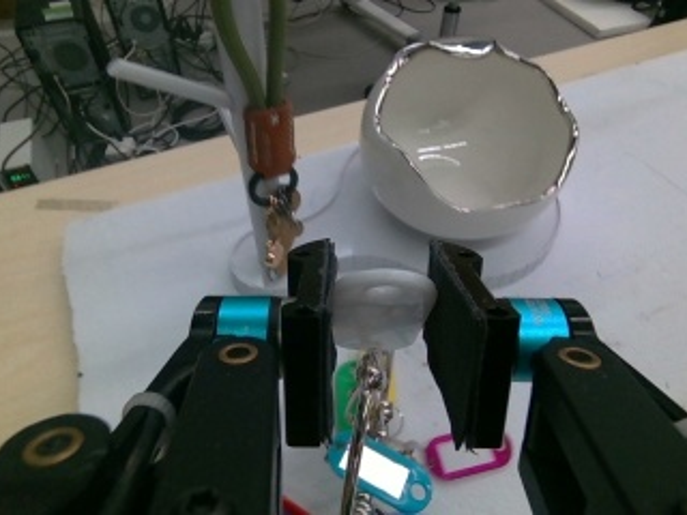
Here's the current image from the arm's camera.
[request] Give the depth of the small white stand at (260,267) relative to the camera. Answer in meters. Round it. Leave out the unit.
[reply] 0.30
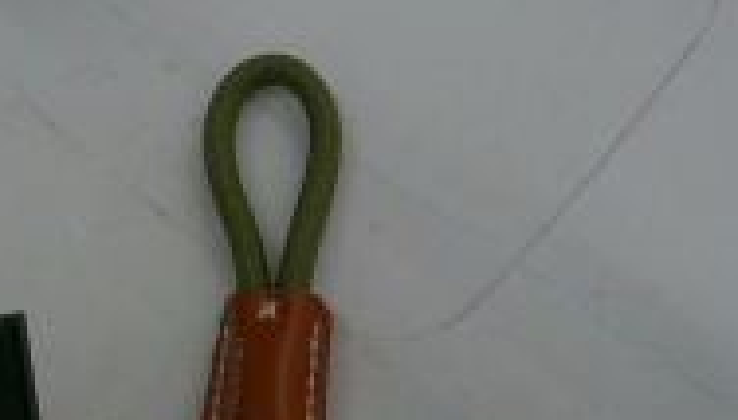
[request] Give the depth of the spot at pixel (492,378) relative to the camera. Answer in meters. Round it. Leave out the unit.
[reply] 0.17
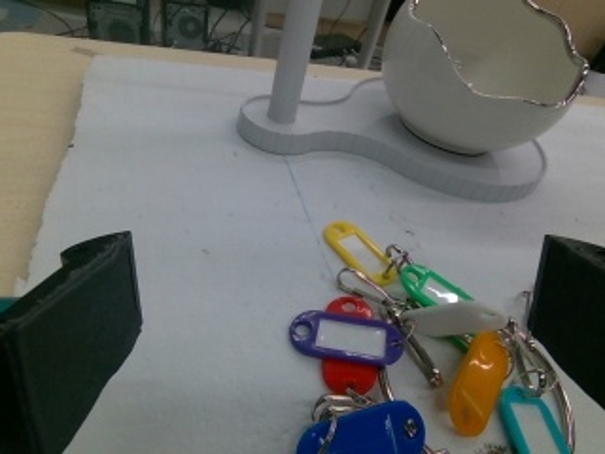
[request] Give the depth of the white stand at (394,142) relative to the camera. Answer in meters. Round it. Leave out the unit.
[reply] 0.29
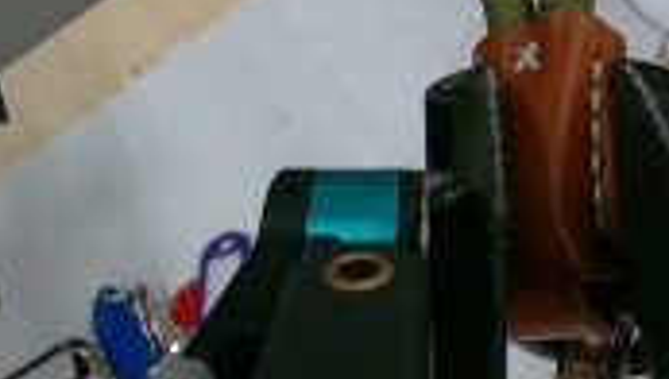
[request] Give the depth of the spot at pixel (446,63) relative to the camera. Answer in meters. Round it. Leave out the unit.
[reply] 0.36
